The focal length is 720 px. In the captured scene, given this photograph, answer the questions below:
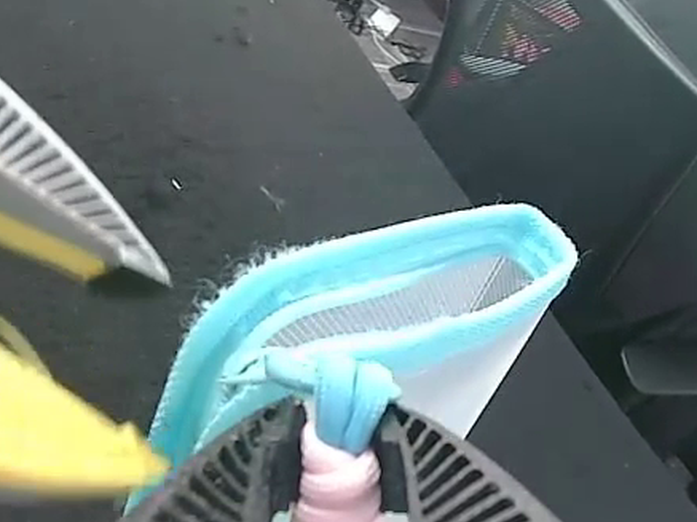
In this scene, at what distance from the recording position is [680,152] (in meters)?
0.574

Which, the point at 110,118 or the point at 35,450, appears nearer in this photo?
the point at 35,450

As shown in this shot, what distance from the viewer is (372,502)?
0.123 meters

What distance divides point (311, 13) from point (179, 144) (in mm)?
253

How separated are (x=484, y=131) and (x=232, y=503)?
70.7cm

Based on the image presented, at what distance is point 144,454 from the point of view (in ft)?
0.484

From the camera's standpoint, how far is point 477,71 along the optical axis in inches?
29.98

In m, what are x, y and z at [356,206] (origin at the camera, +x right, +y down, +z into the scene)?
(0.006, -0.038, 0.507)

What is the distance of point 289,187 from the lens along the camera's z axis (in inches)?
19.23

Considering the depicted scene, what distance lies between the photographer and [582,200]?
0.681m

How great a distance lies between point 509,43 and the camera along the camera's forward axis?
0.715 m

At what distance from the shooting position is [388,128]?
591mm

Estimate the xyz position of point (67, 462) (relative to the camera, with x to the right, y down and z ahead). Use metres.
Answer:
(-0.050, 0.036, 0.131)

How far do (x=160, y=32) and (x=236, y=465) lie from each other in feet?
1.594

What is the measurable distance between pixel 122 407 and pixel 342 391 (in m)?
0.236

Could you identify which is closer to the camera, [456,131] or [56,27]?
[56,27]

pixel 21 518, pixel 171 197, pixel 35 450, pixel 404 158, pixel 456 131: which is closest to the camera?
pixel 35 450

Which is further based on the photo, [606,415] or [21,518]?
[606,415]

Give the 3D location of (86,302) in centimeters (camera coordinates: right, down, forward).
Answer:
(-12.8, 2.1, 36.2)

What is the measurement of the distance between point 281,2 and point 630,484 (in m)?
0.482

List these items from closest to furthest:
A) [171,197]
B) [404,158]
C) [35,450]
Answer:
[35,450], [171,197], [404,158]

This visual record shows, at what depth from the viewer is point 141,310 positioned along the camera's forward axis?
1.222ft
